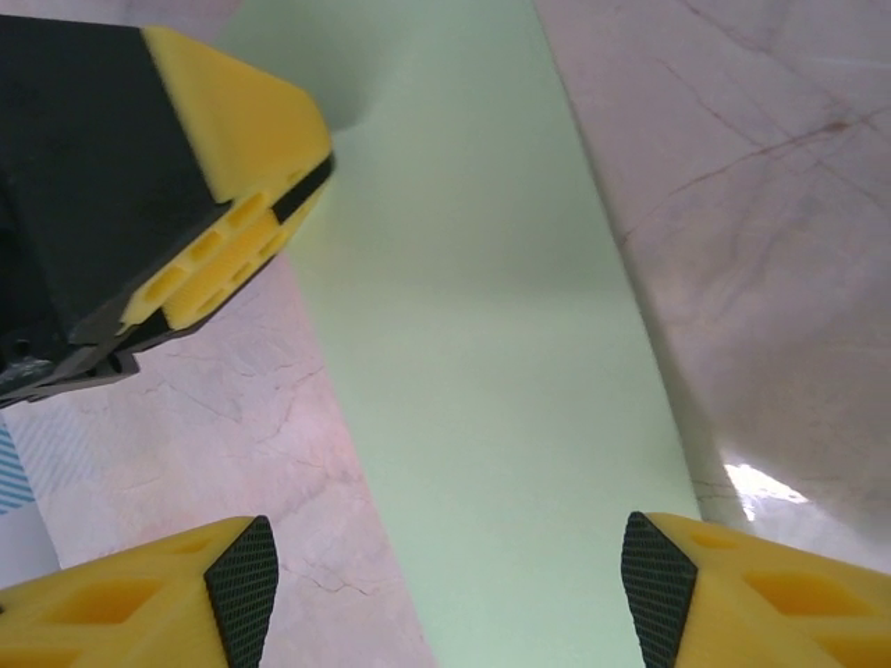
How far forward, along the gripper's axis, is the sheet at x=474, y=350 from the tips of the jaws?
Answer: roughly 5.3 cm
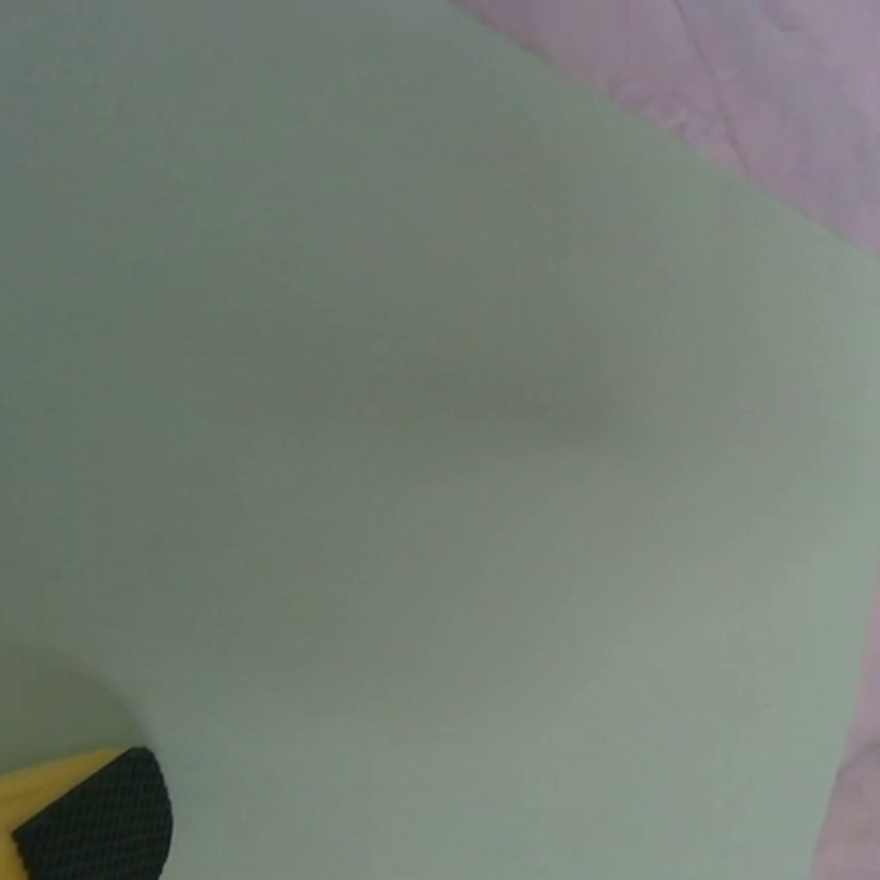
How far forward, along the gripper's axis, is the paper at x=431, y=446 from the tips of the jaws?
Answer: roughly 3.2 cm
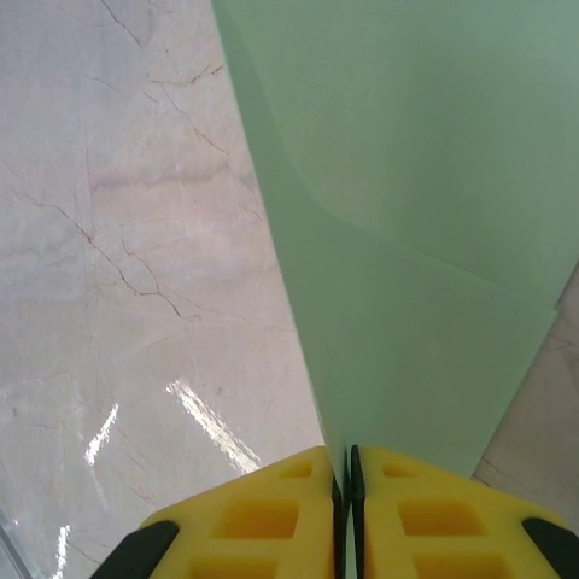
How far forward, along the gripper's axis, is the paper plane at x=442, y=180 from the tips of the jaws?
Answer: roughly 3.0 cm
